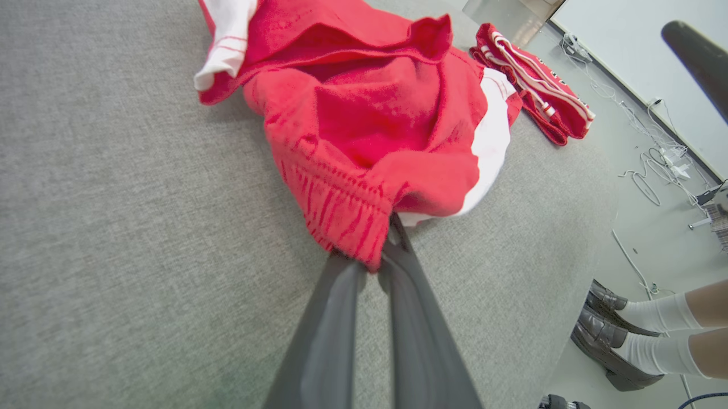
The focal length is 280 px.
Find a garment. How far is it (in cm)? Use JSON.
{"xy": [562, 115], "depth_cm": 31.7}
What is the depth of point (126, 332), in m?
0.09
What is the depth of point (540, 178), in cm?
29.7
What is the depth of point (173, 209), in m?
0.12
